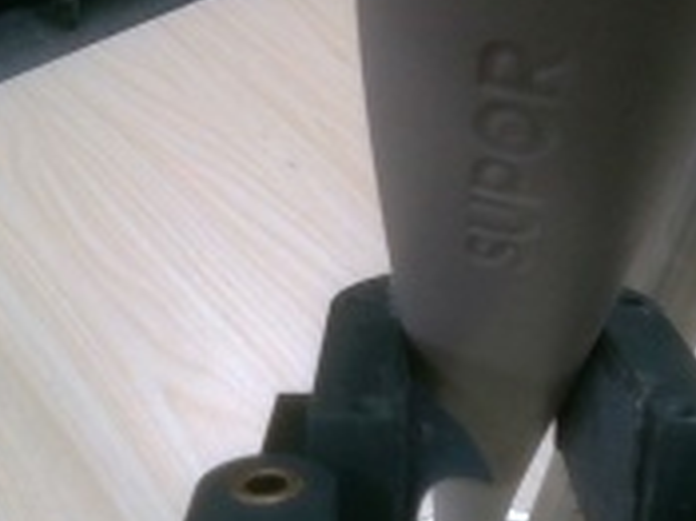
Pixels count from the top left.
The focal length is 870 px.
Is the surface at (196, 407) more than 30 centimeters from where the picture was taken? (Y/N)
Y
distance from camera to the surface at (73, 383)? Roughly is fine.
around 46 centimeters
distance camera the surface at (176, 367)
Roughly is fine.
around 46 centimeters
